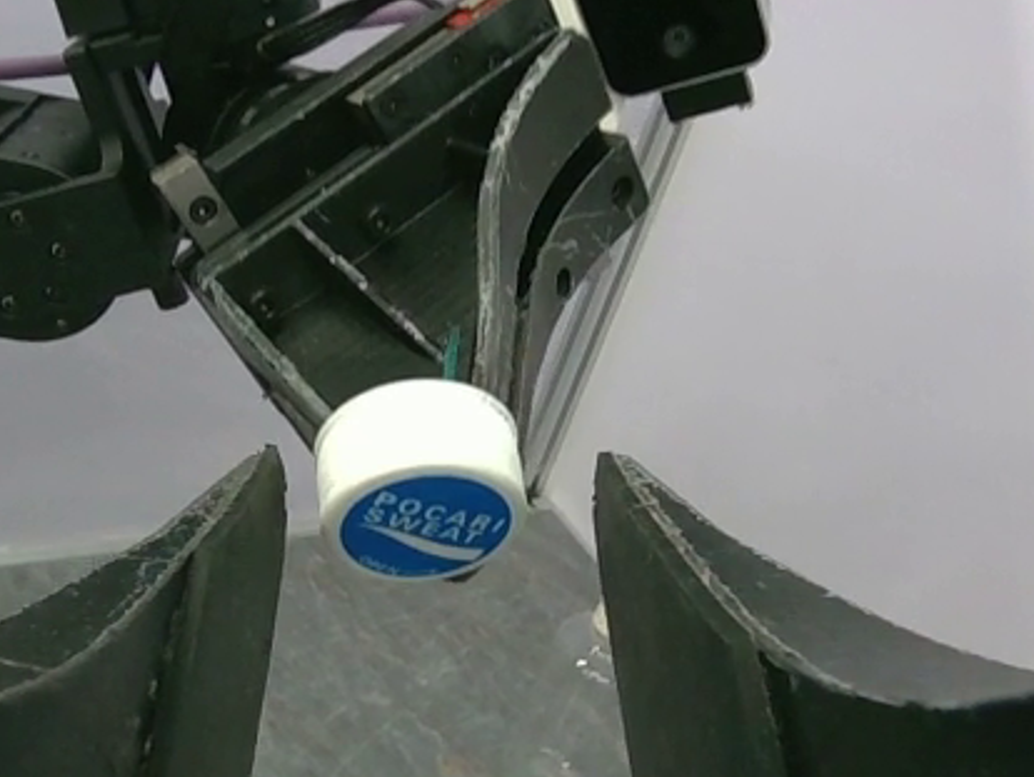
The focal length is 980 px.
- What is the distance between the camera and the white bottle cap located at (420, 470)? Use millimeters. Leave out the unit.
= 130
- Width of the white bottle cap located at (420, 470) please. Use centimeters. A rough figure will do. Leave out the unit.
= 3
